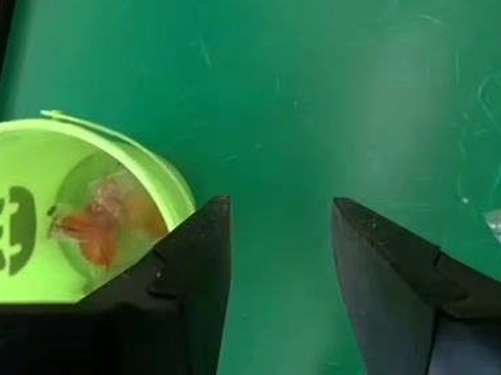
Operator: Are both of these false from the camera's view: 'the orange sweet at (98,228) is left of the gripper' and 'the gripper is right of the orange sweet at (98,228)'?
Robot: no
Operator: Which side of the orange sweet at (98,228), left or right in the camera view, faces away from the lime-green cup at (15,216)?
Robot: right
Operator: Is the lime-green cup at (15,216) neither right of the centre nor in the exact middle of the photo?
Robot: yes
